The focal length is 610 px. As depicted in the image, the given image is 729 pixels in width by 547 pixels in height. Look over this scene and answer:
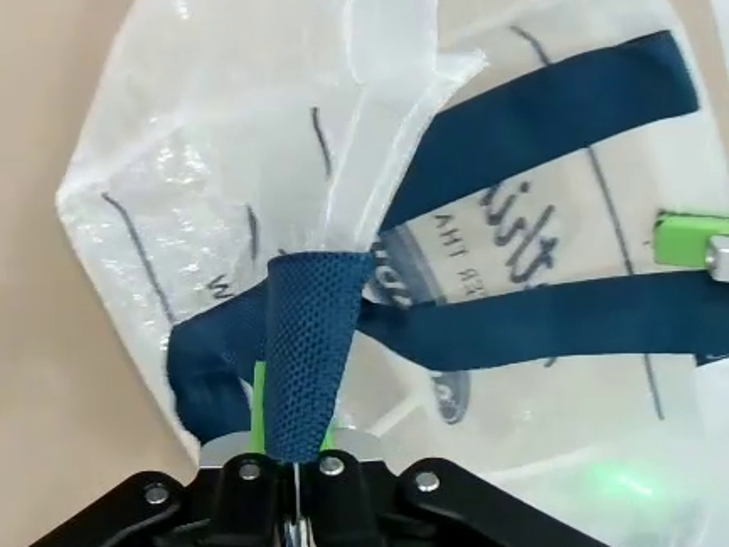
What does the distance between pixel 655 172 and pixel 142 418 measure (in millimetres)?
295

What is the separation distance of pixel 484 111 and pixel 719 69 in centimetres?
65.3

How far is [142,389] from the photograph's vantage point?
0.33 meters

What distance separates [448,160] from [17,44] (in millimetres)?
236

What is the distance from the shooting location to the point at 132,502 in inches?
3.83

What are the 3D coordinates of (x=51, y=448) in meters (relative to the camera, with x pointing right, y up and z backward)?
(-0.173, -0.101, -0.302)

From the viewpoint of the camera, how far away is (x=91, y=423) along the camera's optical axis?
315 millimetres

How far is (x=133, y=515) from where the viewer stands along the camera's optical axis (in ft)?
0.31

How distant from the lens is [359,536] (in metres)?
0.09

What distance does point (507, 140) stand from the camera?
232mm

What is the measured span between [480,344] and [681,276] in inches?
3.84

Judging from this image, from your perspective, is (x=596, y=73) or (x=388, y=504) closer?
(x=388, y=504)

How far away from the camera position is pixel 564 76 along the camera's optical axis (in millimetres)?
215

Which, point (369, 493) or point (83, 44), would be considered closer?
point (369, 493)

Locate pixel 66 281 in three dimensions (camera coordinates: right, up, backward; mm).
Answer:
(-160, -6, -302)

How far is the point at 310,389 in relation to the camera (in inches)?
4.54

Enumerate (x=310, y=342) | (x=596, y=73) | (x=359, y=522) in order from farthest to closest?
(x=596, y=73) > (x=310, y=342) > (x=359, y=522)
